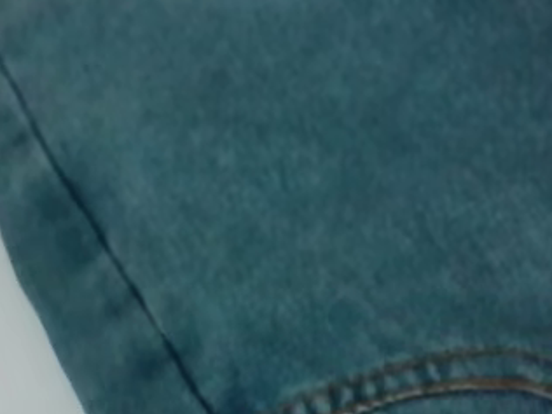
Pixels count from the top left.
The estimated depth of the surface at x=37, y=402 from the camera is 28.3 cm.
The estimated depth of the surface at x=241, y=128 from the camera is 30.1 cm.
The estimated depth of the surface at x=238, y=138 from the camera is 30.0 cm.
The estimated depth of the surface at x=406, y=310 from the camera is 26.3 cm.
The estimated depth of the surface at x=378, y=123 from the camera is 29.0 cm.
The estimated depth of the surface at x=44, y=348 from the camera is 29.1 cm.
